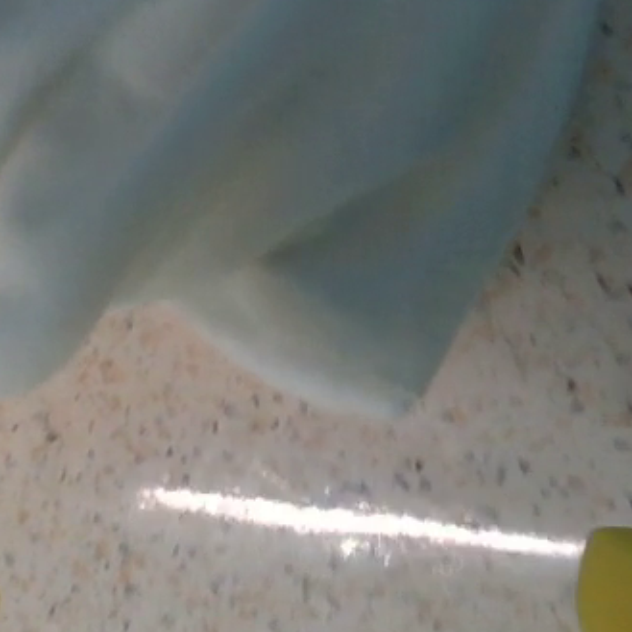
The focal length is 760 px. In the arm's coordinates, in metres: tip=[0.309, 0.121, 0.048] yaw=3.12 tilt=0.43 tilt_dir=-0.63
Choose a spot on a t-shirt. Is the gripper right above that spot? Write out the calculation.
T-shirt: at (135, 106)
Spot straight below the gripper: (361, 447)
Error right in the image ≈ -0.028 m
Error up in the image ≈ 0.055 m
Image right, in the arm's axes = (cos(yaw), sin(yaw)) = (cos(3.12), sin(3.12)) = (-1.000, 0.022)
Image up, in the arm's axes = (-sin(yaw), cos(yaw)) = (-0.022, -1.000)
Move = error right × image right + error up × image up = -0.028 × (-1.000, 0.022) + 0.055 × (-0.022, -1.000) = (0.027, -0.056) m
Goal = tip + move = (0.309, 0.121) + (0.027, -0.056) = (0.336, 0.065) m
Distance to move = √(0.027² + (-0.056)²) = 0.062 m
Lined up (within 0.02 m)? 0.062 ≥ 0.02, so no
